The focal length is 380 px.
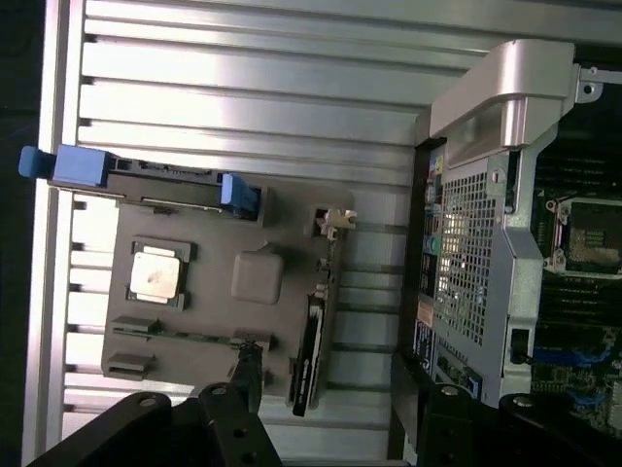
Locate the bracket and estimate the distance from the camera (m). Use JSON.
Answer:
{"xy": [335, 222], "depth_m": 0.249}

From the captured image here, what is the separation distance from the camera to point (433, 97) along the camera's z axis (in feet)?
1.227

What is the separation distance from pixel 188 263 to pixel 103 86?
19.3 centimetres

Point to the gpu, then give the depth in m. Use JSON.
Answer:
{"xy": [313, 341], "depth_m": 0.297}

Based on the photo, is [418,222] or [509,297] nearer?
[509,297]

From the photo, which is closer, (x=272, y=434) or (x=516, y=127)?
(x=516, y=127)

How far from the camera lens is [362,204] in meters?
0.376

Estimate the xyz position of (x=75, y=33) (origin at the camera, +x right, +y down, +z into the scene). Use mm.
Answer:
(-227, -197, 365)

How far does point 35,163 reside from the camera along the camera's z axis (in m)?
0.207

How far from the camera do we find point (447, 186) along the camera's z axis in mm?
314

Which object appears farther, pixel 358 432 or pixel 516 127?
pixel 358 432

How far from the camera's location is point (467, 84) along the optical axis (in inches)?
9.89

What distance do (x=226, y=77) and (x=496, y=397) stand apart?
1.135ft

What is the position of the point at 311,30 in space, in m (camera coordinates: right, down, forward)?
(0.001, -0.202, 0.371)

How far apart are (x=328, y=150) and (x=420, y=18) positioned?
158 mm

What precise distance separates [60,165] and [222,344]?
0.666 feet

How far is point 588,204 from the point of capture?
0.361 meters

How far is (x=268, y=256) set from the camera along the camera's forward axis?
0.230 m

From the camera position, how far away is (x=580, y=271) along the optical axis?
1.193ft
